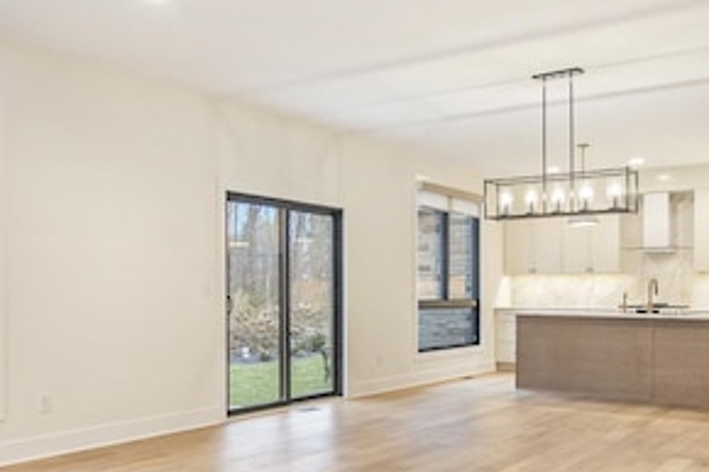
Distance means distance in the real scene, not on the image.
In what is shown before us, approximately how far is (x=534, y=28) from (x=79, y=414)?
393 cm

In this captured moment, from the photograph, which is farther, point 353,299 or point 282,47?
point 353,299

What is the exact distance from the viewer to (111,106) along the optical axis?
5.55m

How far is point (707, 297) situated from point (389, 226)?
4144mm

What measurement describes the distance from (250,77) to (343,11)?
152 cm

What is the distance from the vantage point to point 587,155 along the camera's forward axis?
8.91 metres

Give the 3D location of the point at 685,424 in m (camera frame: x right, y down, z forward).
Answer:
(2.70, 1.56, 6.35)

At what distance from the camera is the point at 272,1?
4.35 m

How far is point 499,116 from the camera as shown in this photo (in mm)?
7093

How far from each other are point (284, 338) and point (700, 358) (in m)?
3.90

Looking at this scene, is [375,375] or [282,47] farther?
[375,375]

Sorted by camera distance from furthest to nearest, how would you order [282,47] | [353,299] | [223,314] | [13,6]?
[353,299] > [223,314] > [282,47] > [13,6]

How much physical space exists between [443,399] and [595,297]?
147 inches

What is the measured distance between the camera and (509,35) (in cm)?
494

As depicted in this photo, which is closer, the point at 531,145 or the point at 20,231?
the point at 20,231

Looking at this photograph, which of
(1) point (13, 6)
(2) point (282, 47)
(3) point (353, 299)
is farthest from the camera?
(3) point (353, 299)

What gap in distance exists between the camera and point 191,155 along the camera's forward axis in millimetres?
6210

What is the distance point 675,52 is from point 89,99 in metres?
4.02

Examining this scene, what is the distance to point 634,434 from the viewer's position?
19.2 ft

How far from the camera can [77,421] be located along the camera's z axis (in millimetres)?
5130

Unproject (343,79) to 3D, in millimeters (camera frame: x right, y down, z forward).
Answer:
(-102, -1178, 5910)

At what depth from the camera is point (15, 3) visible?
4.27 m

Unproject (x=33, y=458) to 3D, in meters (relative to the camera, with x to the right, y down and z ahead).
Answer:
(-2.12, 1.46, 4.80)
